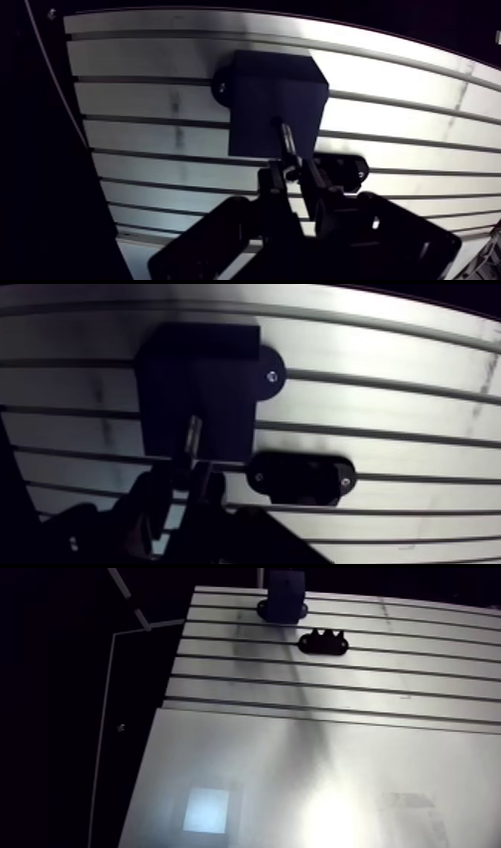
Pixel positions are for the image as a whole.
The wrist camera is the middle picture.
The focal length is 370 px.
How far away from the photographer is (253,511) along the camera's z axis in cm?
12.8

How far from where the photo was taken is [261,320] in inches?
10.46

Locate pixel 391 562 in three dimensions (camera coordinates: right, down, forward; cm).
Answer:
(18.1, 17.6, 42.2)

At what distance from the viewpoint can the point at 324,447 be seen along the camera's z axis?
0.328 meters

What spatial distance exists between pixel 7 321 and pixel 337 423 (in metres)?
0.306

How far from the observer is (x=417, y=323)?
26.0 cm

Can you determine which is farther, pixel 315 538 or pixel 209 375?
pixel 315 538

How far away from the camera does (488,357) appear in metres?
0.270

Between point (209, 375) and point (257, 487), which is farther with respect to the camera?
point (257, 487)

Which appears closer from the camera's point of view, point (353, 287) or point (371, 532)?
point (353, 287)

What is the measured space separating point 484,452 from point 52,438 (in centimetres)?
44.0

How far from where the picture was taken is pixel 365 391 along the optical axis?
0.295 meters

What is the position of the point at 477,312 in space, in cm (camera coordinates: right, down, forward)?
(18.9, -9.5, 25.4)

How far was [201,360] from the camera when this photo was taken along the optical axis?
20.9 centimetres

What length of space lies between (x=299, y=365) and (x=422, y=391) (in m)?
0.113

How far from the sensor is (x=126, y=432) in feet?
1.056

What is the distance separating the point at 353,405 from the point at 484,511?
24.8 centimetres
